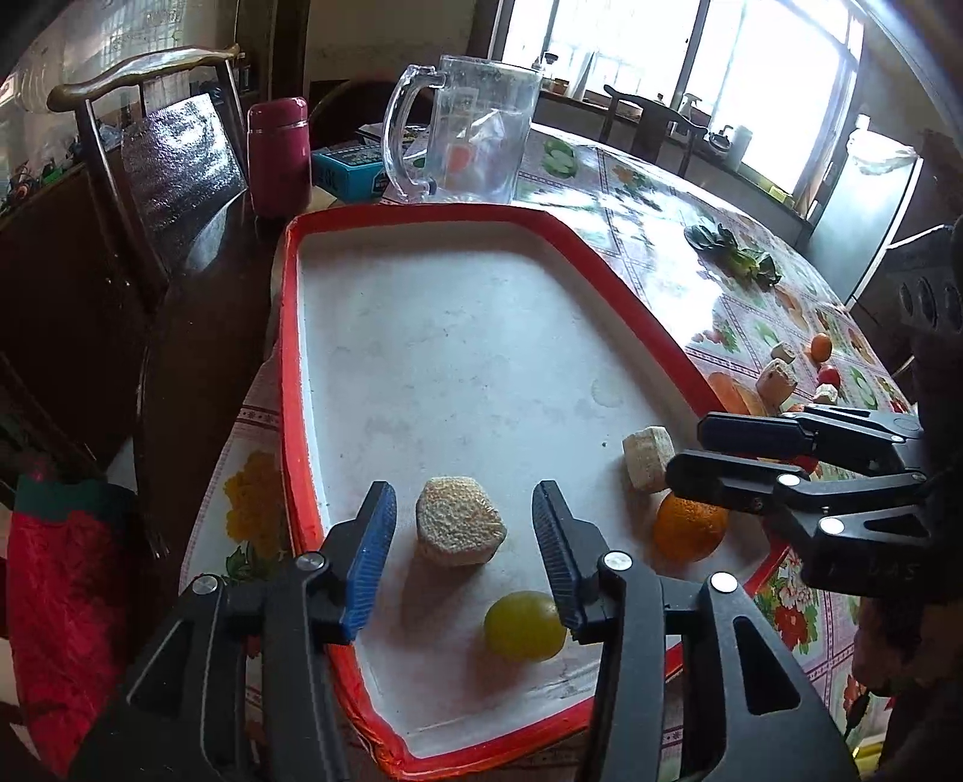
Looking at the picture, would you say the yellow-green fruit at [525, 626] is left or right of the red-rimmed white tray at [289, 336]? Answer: right
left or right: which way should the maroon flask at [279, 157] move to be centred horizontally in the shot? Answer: right
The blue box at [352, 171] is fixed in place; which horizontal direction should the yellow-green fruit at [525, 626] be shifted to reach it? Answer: left
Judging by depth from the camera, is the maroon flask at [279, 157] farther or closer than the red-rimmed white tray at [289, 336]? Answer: farther
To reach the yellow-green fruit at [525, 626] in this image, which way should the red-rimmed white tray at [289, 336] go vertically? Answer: down
